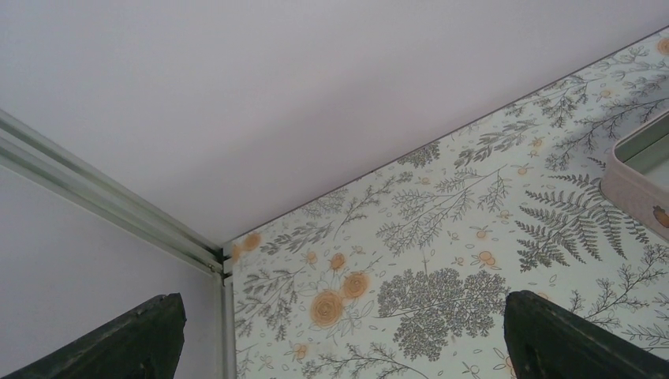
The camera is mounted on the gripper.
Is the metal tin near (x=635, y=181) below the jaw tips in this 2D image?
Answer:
No.
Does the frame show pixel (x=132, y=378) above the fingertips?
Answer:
No.
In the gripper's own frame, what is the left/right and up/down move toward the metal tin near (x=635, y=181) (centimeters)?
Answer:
It's 24.1 cm right and 4.0 cm down in the gripper's frame.
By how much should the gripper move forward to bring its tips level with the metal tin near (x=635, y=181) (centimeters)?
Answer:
Approximately 18.5 cm.
